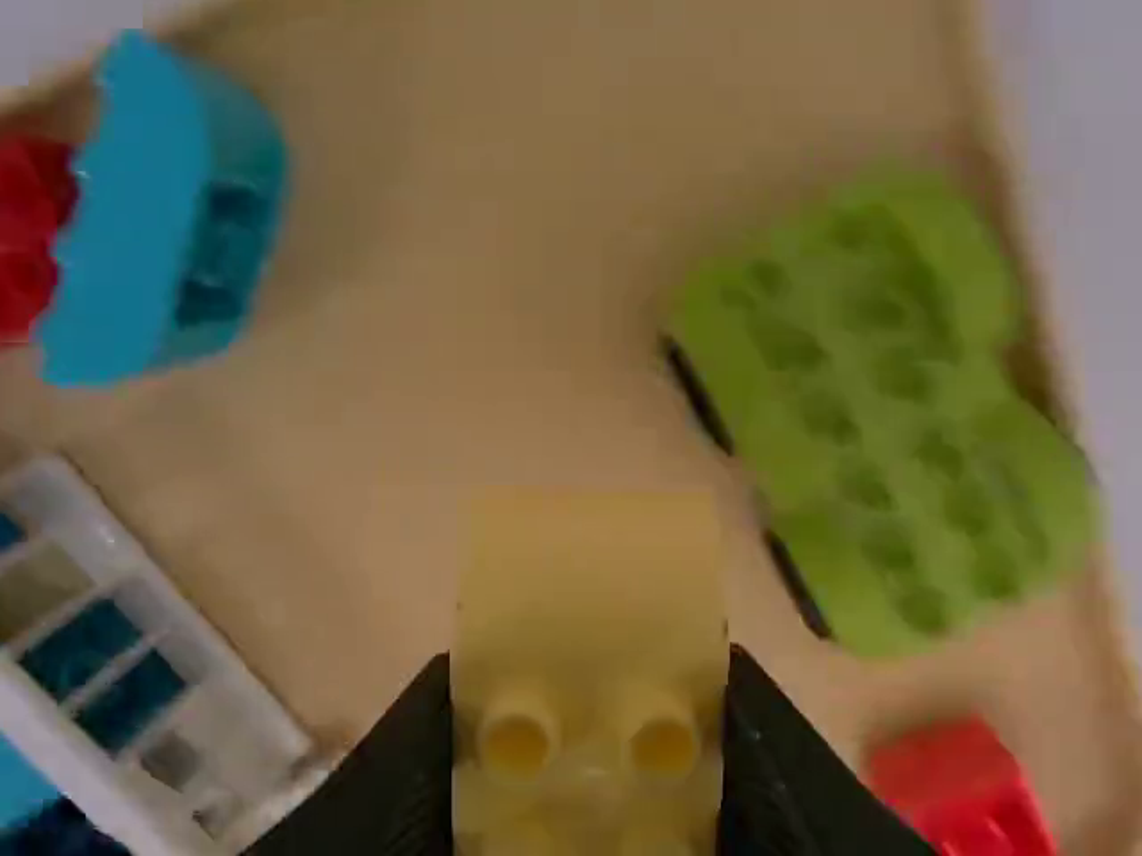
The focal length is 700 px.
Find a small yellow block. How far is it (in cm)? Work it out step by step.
Location: (591, 609)
Edges: (450, 672), (727, 672)
Apparent span = 727 - 450 = 277 px
True span: about 3.3 cm
Depth = focal length * true span / apparent span = 700 * 3.3 / 277 = 8.3 cm
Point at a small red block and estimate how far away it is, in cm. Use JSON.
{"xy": [962, 785], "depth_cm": 16.3}
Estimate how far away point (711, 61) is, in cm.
14.2
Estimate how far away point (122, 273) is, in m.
0.12
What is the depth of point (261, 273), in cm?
15.3
